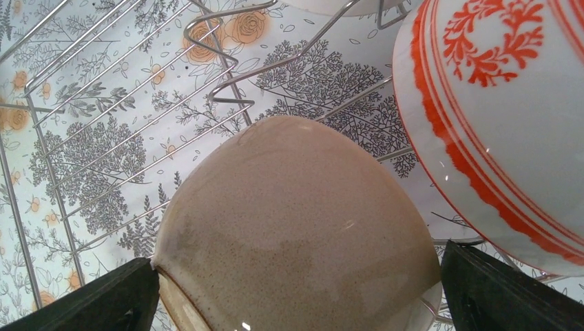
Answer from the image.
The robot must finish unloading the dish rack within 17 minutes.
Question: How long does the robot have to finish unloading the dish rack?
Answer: 17 minutes

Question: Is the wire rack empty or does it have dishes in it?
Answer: The wire rack has dishes in it.

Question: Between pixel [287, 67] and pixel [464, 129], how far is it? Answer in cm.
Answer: Taking depth into account, pixel [464, 129] and pixel [287, 67] are 15.7 centimetres apart.

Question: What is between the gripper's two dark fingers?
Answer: a glossy beige dish

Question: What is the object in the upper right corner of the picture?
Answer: a white bowl with red-orange decoration

